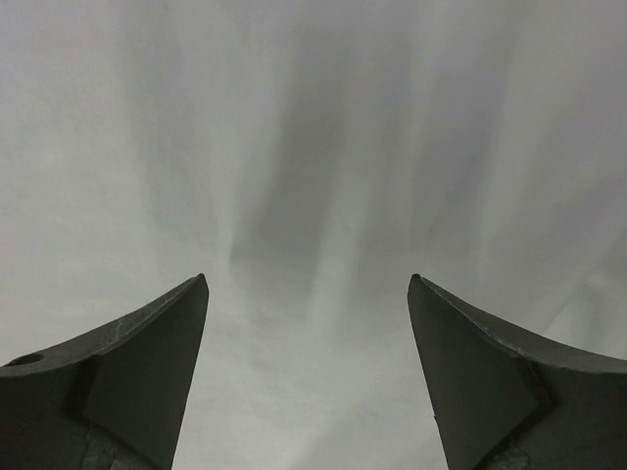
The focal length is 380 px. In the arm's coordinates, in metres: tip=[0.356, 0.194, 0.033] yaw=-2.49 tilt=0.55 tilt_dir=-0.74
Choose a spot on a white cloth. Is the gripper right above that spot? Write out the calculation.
White cloth: pixel (306, 152)
Going straight down, the gripper lands at: (312, 266)
Error right in the picture ≈ -0.002 m
Error up in the picture ≈ 0.050 m
Picture right, in the arm's axes = (cos(yaw), sin(yaw)) = (cos(-2.49), sin(-2.49)) = (-0.795, -0.606)
Picture up, in the arm's axes = (-sin(yaw), cos(yaw)) = (0.606, -0.795)
Move = error right * picture right + error up * picture up = -0.002 * (-0.795, -0.606) + 0.050 * (0.606, -0.795) = (0.032, -0.039) m
New position = tip + move = (0.356, 0.194) + (0.032, -0.039) = (0.388, 0.155) m
Length of the move = sqrt(0.032^2 + (-0.039)^2) = 0.050 m
Lined up (within 0.02 m)? 0.050 >= 0.02, so no
